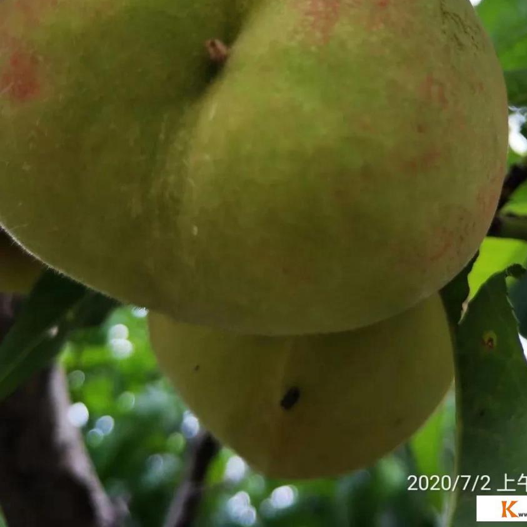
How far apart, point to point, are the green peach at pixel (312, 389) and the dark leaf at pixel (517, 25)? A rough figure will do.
The Euclidean distance from the green peach at pixel (312, 389) to the dark leaf at pixel (517, 25) measures 14 centimeters.

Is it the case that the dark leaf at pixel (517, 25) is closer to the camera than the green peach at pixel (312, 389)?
no

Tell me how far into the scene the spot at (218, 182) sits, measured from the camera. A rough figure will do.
The depth of the spot at (218, 182) is 26 centimeters.

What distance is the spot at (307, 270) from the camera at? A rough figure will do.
The estimated depth of the spot at (307, 270) from the camera is 26 centimeters.

